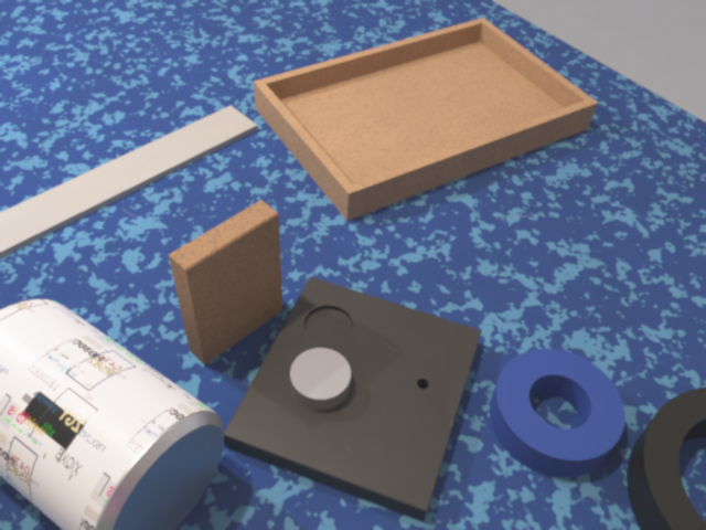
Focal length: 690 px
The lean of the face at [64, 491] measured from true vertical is 37°.
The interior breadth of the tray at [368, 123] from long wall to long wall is 5 inches.
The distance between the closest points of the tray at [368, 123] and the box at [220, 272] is 3 inches.
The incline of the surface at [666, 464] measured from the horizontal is 0°.
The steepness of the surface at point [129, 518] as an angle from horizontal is 90°.
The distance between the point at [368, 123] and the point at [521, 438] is 11 inches.
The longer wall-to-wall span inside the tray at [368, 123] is 8 inches.
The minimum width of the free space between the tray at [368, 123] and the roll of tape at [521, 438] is 6 inches.
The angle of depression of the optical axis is 48°.
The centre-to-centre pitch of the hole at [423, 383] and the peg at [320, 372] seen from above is 2 inches.
